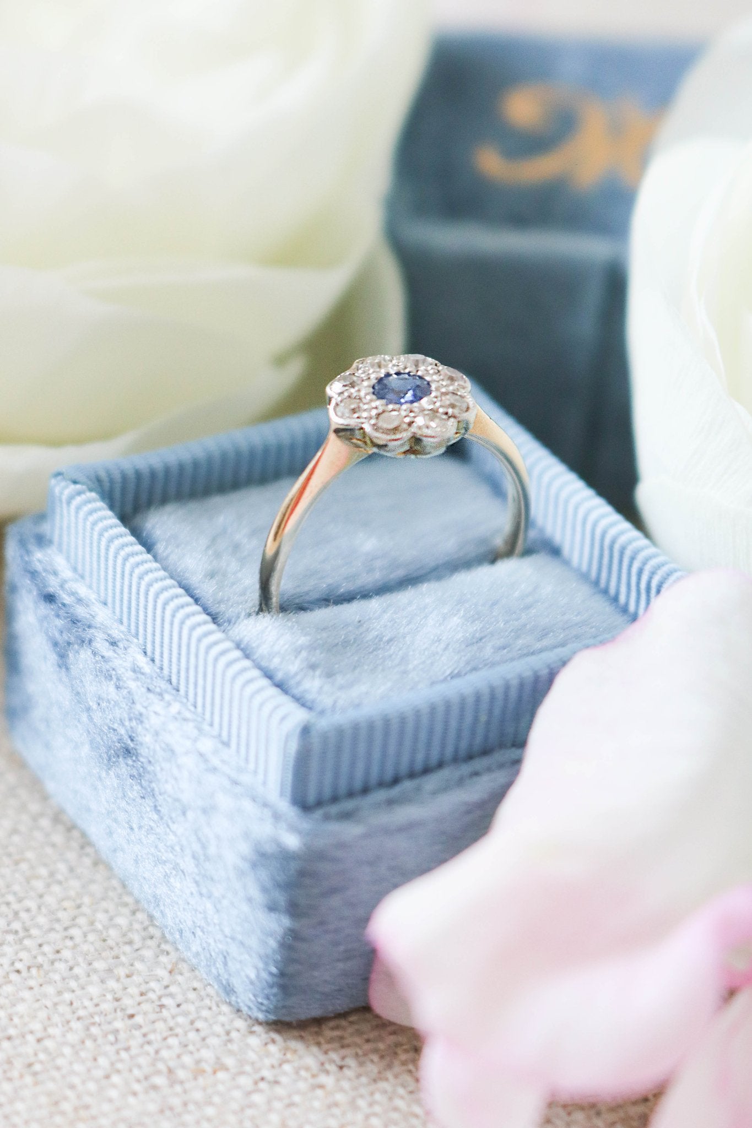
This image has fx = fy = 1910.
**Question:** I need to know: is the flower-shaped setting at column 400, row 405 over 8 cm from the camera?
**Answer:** Yes.

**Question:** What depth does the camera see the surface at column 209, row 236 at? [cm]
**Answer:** 17.3 cm.

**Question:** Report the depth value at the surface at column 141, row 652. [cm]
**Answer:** 15.1 cm.

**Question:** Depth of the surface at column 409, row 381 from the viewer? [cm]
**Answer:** 15.4 cm.

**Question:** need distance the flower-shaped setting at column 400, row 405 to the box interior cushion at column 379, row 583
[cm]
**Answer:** 1.7 cm.

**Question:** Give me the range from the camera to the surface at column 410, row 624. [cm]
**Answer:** 15.2 cm.

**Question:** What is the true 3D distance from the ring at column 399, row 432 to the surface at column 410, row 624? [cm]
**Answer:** 1.5 cm.

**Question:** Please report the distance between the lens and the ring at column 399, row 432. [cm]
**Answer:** 15.0 cm.

